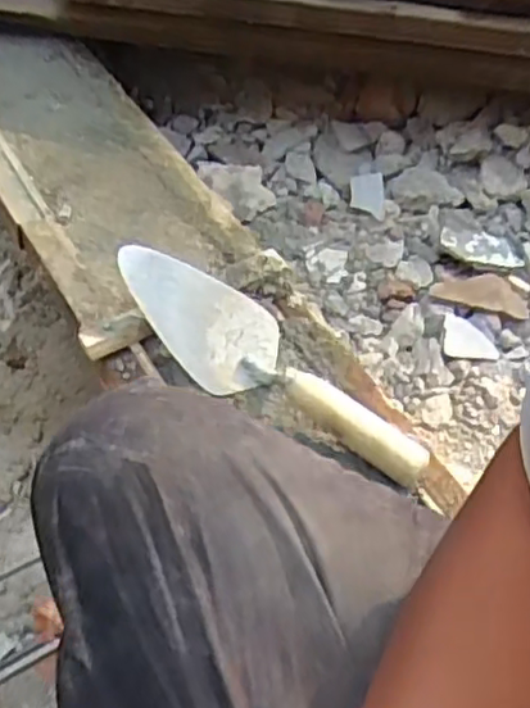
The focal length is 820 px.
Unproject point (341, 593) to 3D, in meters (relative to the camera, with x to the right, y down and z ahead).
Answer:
(0.039, 0.120, 0.407)

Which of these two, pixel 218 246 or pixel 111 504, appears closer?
pixel 111 504

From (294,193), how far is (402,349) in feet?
0.932

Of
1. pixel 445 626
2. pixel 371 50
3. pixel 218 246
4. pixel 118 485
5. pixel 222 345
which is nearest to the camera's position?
pixel 445 626

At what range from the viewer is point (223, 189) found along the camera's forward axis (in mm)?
1100

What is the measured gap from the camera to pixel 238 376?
72.3 cm

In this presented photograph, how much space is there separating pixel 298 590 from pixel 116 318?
40.4 cm

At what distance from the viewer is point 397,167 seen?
111.0 cm

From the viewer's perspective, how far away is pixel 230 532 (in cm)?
40.6

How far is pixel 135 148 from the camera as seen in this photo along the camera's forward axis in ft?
3.002

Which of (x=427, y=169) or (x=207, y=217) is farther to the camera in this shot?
(x=427, y=169)

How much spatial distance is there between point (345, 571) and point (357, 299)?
0.625 metres

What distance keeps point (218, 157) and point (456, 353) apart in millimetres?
429

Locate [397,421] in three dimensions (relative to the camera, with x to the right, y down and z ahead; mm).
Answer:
(113, 58, 697)

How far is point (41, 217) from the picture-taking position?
2.760 ft

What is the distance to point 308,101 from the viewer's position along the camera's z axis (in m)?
1.228

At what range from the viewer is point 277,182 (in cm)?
110.5

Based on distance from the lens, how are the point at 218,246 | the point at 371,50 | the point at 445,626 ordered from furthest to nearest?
the point at 371,50, the point at 218,246, the point at 445,626

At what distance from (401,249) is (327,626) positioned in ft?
2.317

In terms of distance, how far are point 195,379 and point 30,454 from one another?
31.6 cm

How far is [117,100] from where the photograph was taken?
3.145 feet

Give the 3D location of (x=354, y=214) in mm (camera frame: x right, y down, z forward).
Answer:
(117, -182, 1078)

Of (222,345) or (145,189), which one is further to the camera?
(145,189)
